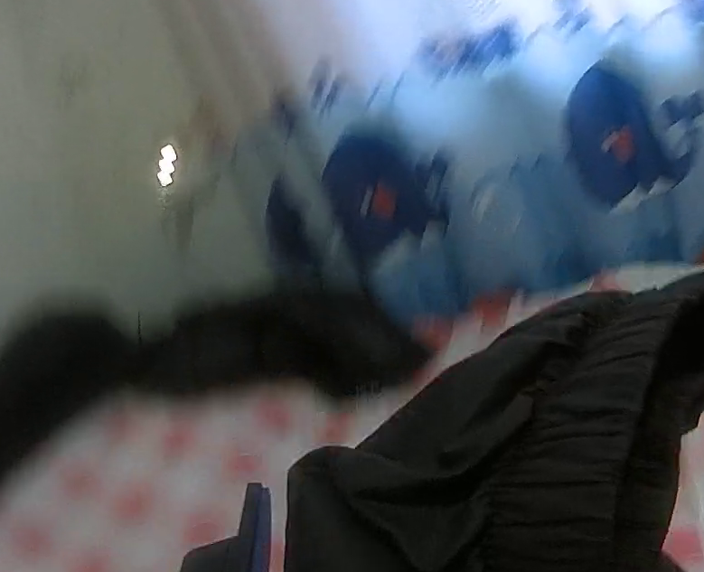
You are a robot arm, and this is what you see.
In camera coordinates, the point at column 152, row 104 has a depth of 1054 mm.
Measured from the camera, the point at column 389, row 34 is 844 mm away.
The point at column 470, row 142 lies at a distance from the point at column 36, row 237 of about 909 mm.
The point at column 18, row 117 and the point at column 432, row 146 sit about 922 mm from each other.
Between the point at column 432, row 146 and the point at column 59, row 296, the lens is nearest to the point at column 432, row 146.
